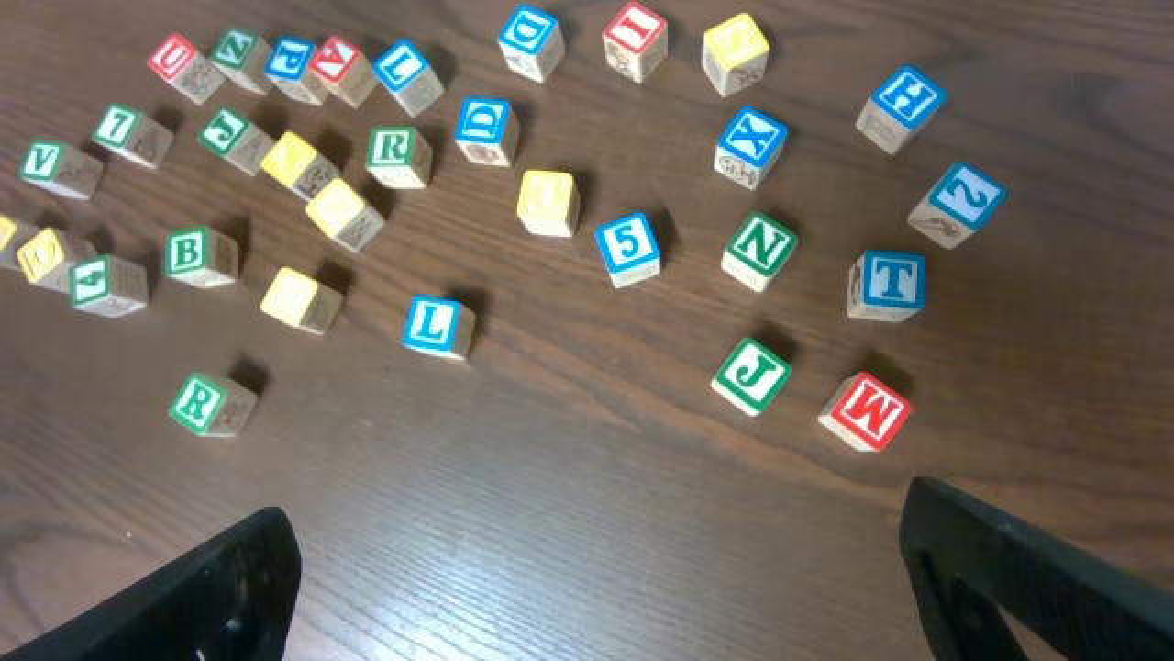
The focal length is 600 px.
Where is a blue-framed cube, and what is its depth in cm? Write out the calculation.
Pixel: (753, 140)
Opposite edges: (731, 179), (766, 117)
Size in pixels = sqrt((766 - 731)^2 + (179 - 117)^2) = 71 px
Real size ≈ 4.0 cm
Distance from the camera = focal length * real size / size in pixels = 600 * 4.0 / 71 = 33.8 cm
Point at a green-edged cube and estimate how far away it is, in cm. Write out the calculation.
Pixel: (760, 248)
Opposite edges: (738, 280), (777, 222)
Size in pixels = sqrt((777 - 738)^2 + (280 - 222)^2) = 70 px
Real size ≈ 3.8 cm
Distance from the camera = focal length * real size / size in pixels = 600 * 3.8 / 70 = 32.6 cm
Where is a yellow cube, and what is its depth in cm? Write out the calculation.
Pixel: (547, 199)
Opposite edges: (548, 171), (548, 235)
Size in pixels = 235 - 171 = 64 px
Real size ≈ 3.8 cm
Distance from the camera = focal length * real size / size in pixels = 600 * 3.8 / 64 = 35.6 cm
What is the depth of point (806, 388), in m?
0.34
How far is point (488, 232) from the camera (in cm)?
38.8
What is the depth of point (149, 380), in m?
0.40
